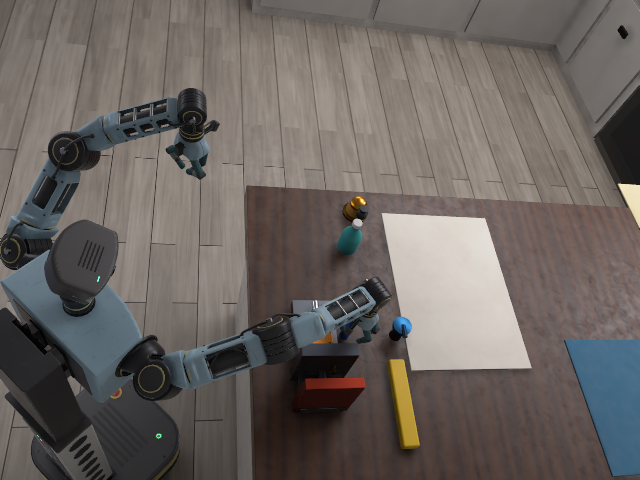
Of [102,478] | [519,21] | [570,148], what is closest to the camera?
[102,478]

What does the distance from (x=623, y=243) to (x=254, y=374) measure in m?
1.580

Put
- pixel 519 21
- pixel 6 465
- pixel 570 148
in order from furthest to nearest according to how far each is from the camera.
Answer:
pixel 519 21
pixel 570 148
pixel 6 465

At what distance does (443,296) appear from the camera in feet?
6.258

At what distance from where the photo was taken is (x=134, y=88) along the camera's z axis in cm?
341.3

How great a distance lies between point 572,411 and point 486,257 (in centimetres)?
58.2

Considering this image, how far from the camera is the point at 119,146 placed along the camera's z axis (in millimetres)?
3146

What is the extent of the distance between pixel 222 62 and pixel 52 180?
102.52 inches

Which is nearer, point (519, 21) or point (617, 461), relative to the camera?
point (617, 461)

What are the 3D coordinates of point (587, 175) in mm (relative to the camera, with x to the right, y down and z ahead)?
(1844, -445, 3862)

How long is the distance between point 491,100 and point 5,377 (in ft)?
12.194

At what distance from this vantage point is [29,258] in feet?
4.306

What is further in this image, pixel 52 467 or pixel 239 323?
pixel 239 323

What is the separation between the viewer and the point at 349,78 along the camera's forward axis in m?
3.894

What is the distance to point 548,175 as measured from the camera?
3777 millimetres

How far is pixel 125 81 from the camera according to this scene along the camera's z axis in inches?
135.01

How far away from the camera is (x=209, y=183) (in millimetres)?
3137

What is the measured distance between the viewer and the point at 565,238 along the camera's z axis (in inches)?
86.25

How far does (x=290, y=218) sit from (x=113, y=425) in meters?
1.036

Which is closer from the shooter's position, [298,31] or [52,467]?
[52,467]

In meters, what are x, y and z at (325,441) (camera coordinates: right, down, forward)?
(0.015, 0.562, 1.563)

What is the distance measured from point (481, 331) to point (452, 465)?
1.499 ft

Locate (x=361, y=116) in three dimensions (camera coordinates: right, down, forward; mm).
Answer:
(274, -817, 3706)
